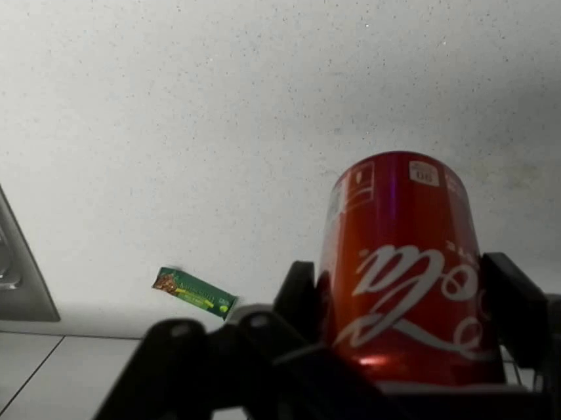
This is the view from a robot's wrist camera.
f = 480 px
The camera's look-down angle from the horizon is 58 deg.
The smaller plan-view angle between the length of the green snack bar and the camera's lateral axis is 22 deg.
